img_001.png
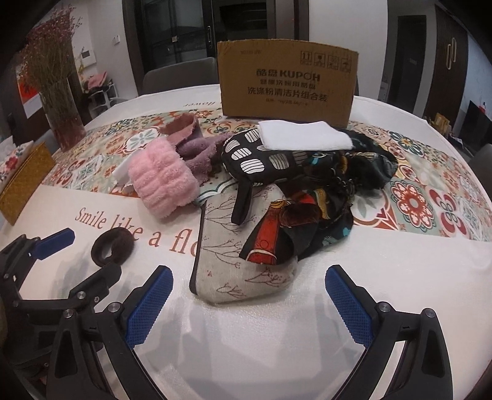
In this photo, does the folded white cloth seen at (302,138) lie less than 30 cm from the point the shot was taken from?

yes

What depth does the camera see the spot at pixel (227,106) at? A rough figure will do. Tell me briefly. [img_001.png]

Somewhere near 31 cm.

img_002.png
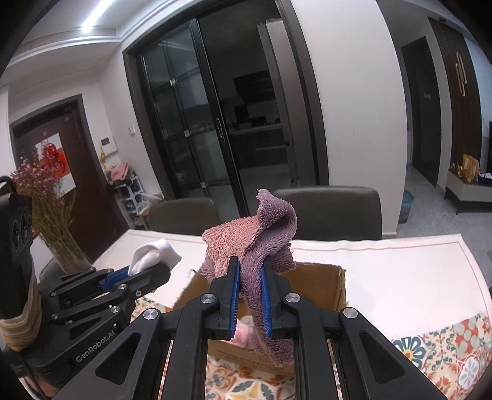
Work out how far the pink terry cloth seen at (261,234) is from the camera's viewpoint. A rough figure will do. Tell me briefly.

About 12 cm from the camera.

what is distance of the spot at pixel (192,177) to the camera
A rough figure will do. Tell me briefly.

175 cm from the camera.

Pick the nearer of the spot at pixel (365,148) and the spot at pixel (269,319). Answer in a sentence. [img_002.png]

The spot at pixel (269,319) is closer.

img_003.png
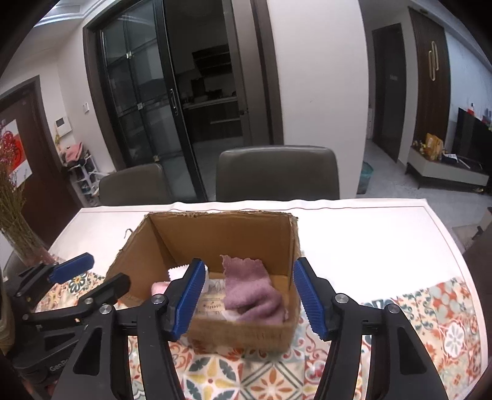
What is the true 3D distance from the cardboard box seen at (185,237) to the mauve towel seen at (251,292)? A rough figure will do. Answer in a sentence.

I get 14 cm.

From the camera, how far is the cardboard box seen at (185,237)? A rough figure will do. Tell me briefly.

Approximately 30 cm.

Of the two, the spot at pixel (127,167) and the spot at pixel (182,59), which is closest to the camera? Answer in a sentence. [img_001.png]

It's the spot at pixel (127,167).

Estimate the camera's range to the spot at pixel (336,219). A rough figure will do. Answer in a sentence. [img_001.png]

Its depth is about 15 cm.

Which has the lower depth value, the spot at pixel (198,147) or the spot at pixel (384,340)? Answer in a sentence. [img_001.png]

The spot at pixel (384,340) is closer to the camera.

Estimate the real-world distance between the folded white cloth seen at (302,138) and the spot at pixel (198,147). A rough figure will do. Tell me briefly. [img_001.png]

13 cm

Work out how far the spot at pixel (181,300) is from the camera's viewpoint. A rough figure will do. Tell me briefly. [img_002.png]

Around 25 cm.

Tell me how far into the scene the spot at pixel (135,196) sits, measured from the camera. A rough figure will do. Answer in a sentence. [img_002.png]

Its depth is about 176 cm.

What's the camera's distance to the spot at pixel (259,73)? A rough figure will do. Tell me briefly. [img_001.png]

About 25 cm.

